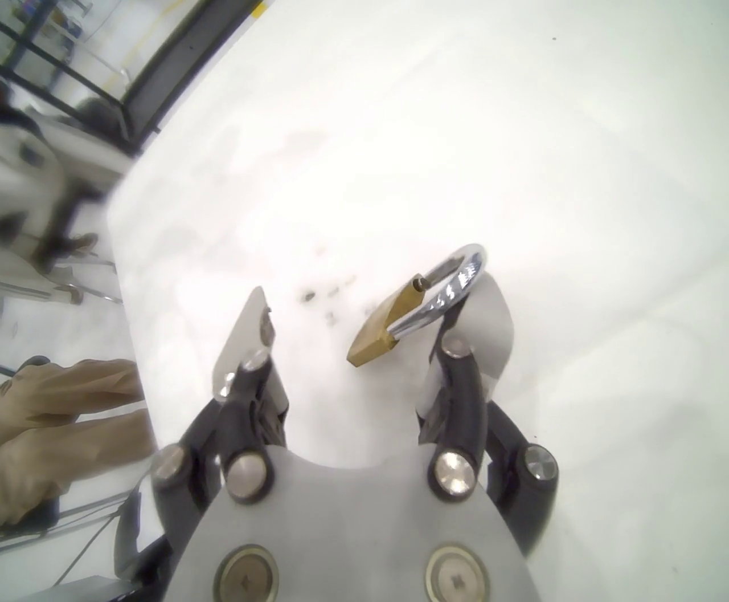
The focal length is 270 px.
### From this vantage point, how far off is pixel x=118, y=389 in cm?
The depth is 68.1 centimeters.

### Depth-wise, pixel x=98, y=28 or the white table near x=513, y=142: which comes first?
The white table near x=513, y=142 is closer to the camera.

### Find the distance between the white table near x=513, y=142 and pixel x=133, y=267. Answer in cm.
Looks like 37.5 centimeters.

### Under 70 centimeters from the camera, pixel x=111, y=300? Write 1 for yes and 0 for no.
0

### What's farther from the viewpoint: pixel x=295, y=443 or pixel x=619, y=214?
That's pixel x=295, y=443.

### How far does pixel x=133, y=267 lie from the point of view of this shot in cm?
Estimated at 29.5 centimeters.

